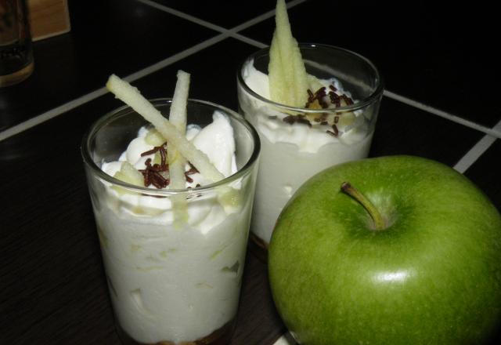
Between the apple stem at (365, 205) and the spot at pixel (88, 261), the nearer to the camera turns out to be the apple stem at (365, 205).
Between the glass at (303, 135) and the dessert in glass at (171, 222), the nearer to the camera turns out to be the dessert in glass.
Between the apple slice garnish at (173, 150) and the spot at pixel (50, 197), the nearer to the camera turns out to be the apple slice garnish at (173, 150).
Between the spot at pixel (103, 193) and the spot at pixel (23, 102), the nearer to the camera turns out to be the spot at pixel (103, 193).
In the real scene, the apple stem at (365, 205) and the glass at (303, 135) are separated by 2.1 inches, point to point.
